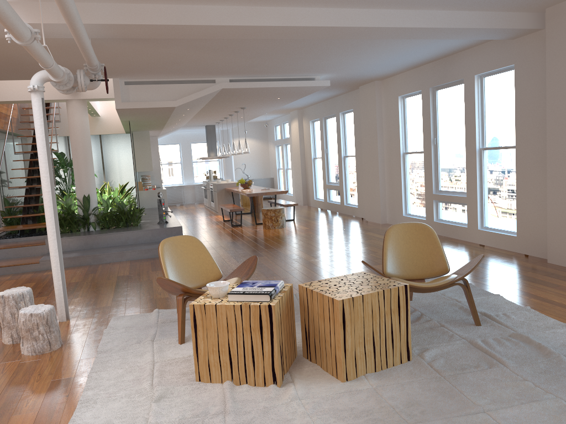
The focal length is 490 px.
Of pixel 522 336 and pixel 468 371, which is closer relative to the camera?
pixel 468 371

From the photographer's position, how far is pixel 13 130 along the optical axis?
10.1m

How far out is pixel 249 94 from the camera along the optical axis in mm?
8574

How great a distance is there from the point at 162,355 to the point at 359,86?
24.9 feet

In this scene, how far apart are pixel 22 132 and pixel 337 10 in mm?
8808

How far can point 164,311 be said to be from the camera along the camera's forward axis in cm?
466

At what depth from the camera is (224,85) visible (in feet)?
25.1

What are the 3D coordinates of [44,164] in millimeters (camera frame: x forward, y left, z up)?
(4398, 2140, 429)

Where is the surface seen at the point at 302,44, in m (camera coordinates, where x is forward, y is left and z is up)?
(5.81, -0.23, 1.99)

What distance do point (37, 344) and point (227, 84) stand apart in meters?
5.02

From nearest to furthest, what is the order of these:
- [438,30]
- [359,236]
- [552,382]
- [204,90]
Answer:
[552,382], [438,30], [204,90], [359,236]

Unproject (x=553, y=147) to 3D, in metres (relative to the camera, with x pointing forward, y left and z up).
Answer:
(5.36, -2.96, 0.70)

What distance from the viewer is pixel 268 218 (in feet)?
31.8

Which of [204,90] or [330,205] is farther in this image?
[330,205]

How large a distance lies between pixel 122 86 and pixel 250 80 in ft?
6.51

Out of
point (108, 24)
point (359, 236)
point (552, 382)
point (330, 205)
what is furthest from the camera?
point (330, 205)

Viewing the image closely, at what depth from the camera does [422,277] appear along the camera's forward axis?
164 inches

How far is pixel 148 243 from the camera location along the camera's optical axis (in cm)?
791

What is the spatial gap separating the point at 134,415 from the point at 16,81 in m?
6.94

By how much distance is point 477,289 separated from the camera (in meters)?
4.73

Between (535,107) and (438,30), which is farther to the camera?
(535,107)

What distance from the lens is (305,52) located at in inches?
246

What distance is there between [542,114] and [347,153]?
19.2ft
